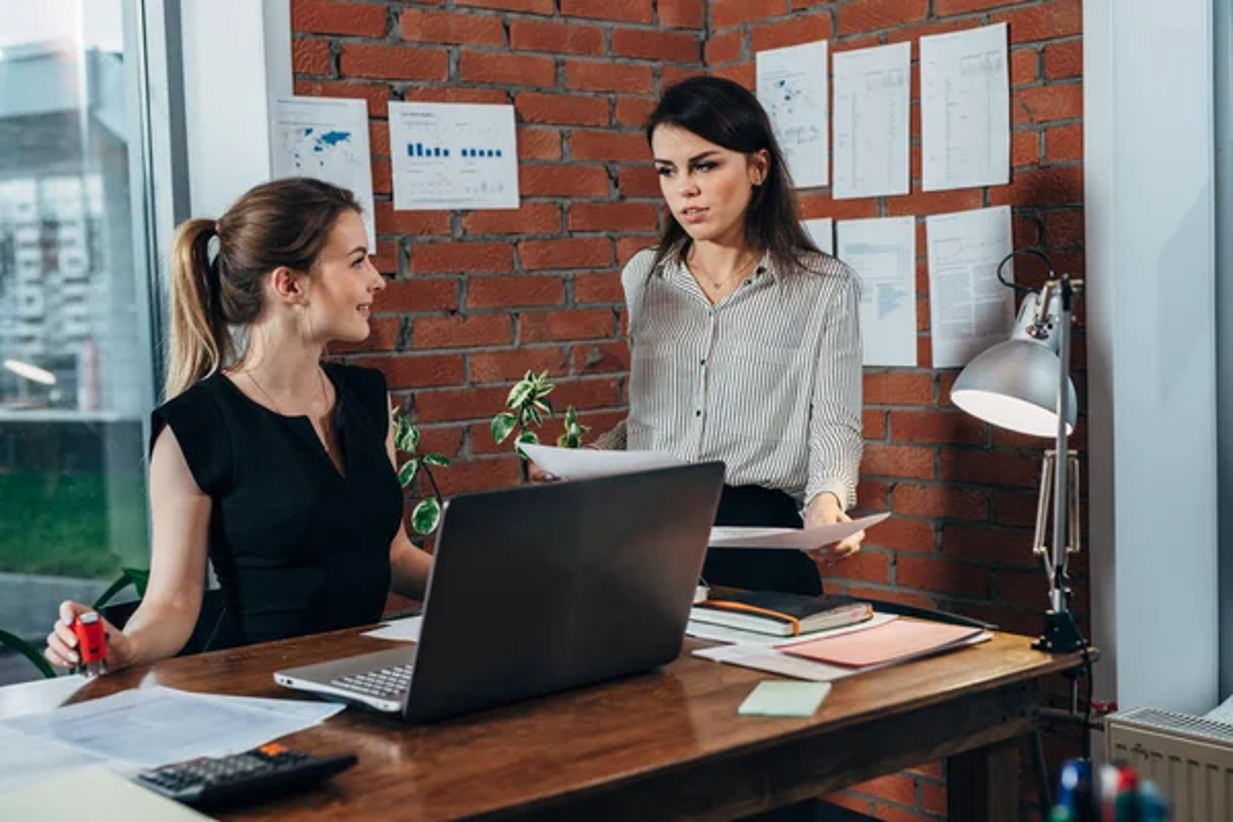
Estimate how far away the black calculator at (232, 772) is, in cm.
138.6
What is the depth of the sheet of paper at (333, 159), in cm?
309.8
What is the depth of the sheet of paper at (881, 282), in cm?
325.4
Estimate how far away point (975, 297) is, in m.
3.061
